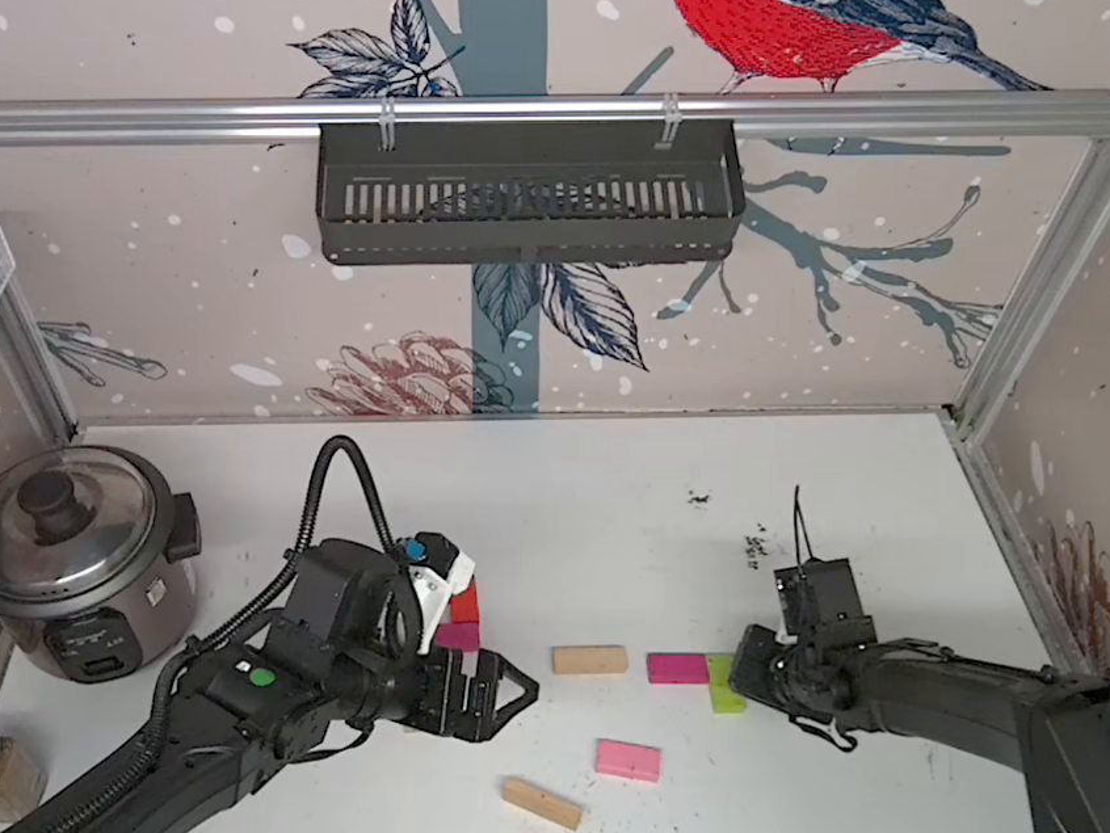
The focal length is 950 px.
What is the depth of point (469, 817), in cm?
90.9
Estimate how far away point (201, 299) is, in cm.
113.5
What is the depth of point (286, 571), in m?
0.643
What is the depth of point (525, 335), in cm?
120.1
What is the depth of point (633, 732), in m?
0.973
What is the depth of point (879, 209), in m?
1.060
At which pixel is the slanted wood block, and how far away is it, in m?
(522, 795), 0.906 m
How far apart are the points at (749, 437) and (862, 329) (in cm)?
19.3
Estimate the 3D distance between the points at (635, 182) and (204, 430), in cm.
64.0
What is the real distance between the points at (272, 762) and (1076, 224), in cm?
100.4
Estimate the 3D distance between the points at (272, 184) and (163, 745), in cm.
67.5
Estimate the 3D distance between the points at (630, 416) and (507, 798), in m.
0.568
